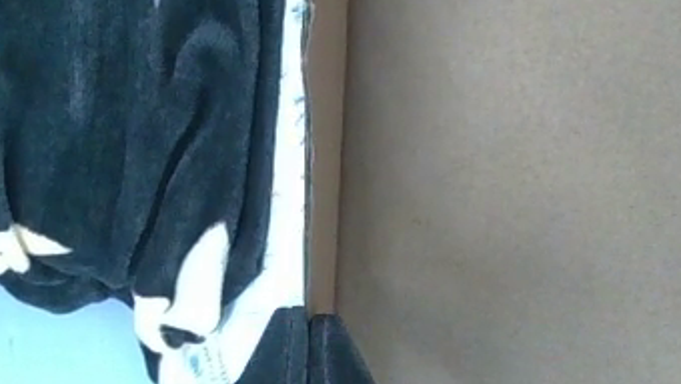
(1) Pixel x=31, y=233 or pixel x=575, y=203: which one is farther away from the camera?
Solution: Pixel x=31, y=233.
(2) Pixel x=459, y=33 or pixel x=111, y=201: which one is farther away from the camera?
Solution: Pixel x=111, y=201.
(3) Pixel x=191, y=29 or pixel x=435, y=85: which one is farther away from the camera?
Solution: Pixel x=191, y=29.
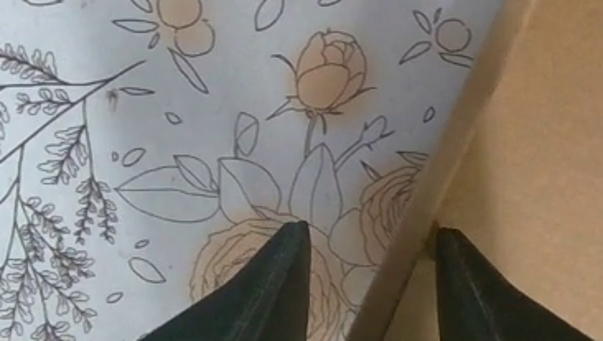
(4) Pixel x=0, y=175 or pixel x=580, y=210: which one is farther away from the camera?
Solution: Pixel x=0, y=175.
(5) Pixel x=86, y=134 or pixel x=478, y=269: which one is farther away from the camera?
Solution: Pixel x=86, y=134.
